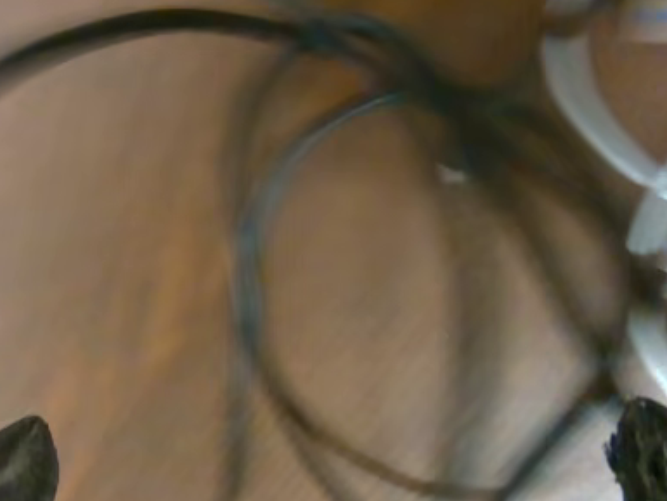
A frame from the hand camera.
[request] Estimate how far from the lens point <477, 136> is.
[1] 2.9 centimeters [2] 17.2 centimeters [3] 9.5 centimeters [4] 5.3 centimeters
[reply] 2
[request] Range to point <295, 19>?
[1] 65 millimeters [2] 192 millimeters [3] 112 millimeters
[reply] 2
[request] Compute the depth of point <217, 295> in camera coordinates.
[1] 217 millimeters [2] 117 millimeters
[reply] 1
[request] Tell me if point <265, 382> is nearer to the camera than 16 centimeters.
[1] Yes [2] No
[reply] 2
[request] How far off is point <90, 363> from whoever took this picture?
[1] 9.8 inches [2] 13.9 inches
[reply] 1
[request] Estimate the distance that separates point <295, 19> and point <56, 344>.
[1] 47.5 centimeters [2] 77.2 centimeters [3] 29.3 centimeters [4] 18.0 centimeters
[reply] 4
